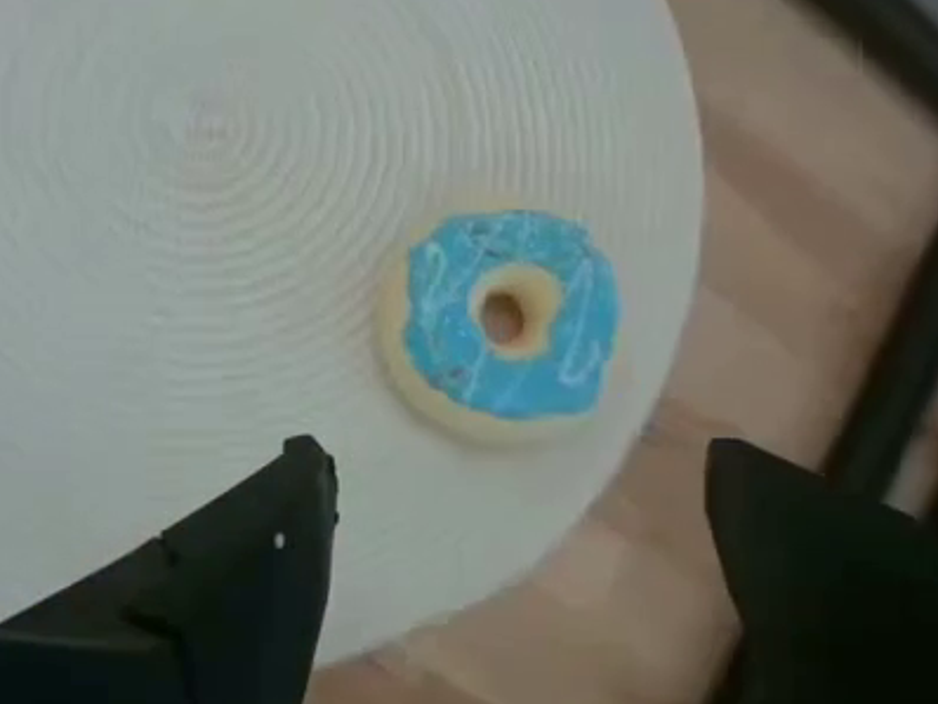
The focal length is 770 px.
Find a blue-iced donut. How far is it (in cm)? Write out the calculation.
Pixel: (512, 387)
Edges: (380, 324), (618, 324)
Size in the image = 618 - 380 = 238 px
Physical size: about 7.9 cm
Distance from the camera = focal length * physical size / size in the image = 770 * 7.9 / 238 = 25.6 cm
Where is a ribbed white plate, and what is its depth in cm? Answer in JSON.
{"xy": [83, 135], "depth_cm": 24.8}
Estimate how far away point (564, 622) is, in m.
0.274
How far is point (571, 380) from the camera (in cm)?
25.0
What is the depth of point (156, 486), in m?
0.243
